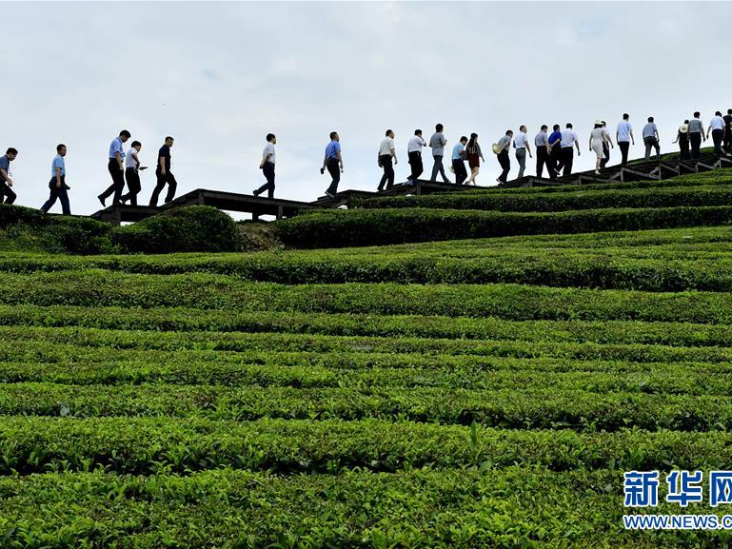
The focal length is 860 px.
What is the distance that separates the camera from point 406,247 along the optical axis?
65.0 ft

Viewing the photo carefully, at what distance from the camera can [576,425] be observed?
27.3 ft

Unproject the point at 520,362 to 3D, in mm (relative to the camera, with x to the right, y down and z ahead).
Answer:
(1898, 1090, 10643)

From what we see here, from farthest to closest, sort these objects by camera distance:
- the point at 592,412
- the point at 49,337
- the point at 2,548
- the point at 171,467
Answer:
1. the point at 49,337
2. the point at 592,412
3. the point at 171,467
4. the point at 2,548

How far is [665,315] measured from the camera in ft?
43.8

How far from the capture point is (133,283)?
14975 millimetres

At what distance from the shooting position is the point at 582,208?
83.7 ft

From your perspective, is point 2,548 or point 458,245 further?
point 458,245

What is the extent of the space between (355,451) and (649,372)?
14.6ft

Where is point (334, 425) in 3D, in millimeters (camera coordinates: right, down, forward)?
(-293, 1410, 8011)

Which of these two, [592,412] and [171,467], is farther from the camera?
[592,412]

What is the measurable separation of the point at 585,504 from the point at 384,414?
2581 millimetres

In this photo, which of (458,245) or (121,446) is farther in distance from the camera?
(458,245)

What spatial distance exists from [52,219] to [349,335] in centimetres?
1101

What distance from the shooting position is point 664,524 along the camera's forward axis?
6135 millimetres

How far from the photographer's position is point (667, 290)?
15.1 metres

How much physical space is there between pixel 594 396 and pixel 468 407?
1.39 metres

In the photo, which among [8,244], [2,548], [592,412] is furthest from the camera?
[8,244]

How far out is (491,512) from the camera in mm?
6247

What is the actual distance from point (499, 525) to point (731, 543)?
156cm

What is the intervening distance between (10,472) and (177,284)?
7.96m

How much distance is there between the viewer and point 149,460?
716 centimetres

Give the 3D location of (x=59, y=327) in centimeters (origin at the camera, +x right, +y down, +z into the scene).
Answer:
(-442, 77, 1230)
